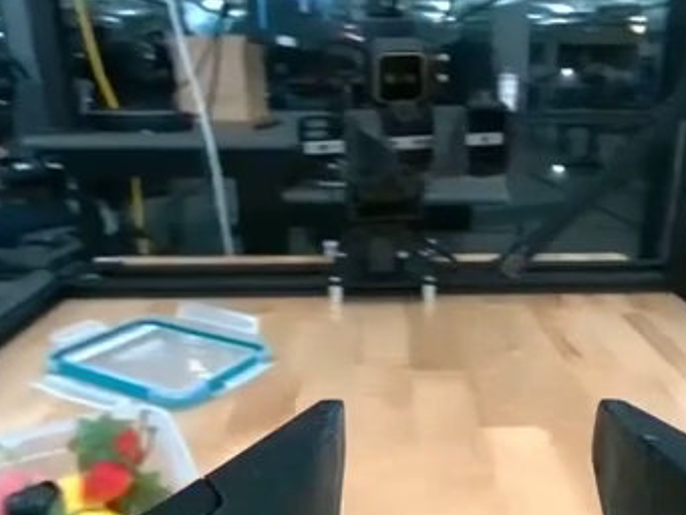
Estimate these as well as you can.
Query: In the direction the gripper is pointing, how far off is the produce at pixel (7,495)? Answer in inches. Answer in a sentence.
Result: Moving straight along its axis, the tool tip reaches the level of the produce at pixel (7,495) after 6.9 inches.
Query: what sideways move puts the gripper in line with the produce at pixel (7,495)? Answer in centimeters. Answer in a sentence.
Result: To be in line with the produce at pixel (7,495), the fingertips should slide 21.5 centimeters left.
